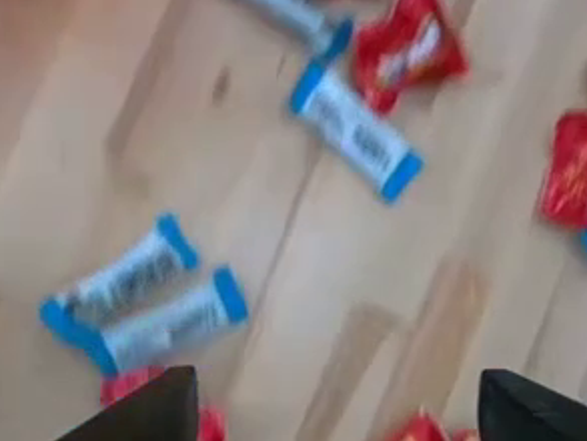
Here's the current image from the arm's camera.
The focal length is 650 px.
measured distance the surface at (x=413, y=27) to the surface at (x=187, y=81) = 14.3 cm
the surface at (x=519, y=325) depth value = 43.7 cm
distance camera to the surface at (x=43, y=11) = 37.8 cm
